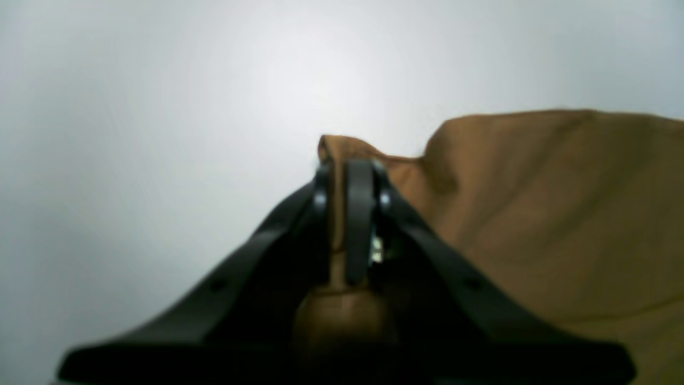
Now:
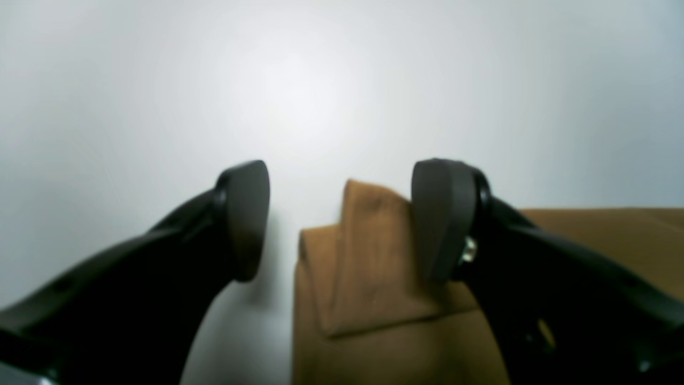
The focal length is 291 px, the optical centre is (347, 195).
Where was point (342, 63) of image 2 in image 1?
[432, 97]
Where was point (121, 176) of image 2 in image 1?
[183, 220]
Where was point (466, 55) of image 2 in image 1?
[577, 90]
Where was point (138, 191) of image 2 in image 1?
[202, 236]
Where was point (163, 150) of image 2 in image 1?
[229, 192]
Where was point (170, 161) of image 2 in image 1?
[236, 205]
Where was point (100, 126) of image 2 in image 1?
[161, 163]
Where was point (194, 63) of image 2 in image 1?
[264, 93]
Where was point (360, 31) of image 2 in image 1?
[455, 58]
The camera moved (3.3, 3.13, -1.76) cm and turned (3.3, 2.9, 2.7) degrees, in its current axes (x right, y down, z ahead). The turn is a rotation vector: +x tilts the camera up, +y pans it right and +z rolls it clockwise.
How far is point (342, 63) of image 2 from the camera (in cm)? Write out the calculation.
Match in image 1: (432, 97)
Lens distortion: small
Corrected for the turn = (432, 97) rotated by (-3.3, -2.9, -2.7) degrees = (411, 113)
Disparity in x = 411 - 342 = 69 px
Pixels from centre = 411 - 347 = 64 px
Depth = (focal length × move right - pixels from centre × move ahead) / disparity = (291 × 3.3 - 64 × (-1.76)) / 69 = (960.3 - (-112.64)) / 69 = 1072.94 / 69 = 15.5 cm
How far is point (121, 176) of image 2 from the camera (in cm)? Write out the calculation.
Match in image 1: (183, 220)
Lens distortion: small
Corrected for the turn = (183, 220) rotated by (-3.3, -2.9, -2.7) degrees = (163, 246)
Disparity in y = 246 - 176 = 70 px
Pixels from centre = 246 - 195 = 51 px
Depth = (focal length × move down - pixels from centre × move ahead) / disparity = (291 × 3.13 - 51 × (-1.76)) / 70 = (910.83 - (-89.76)) / 70 = 1000.59 / 70 = 14.3 cm
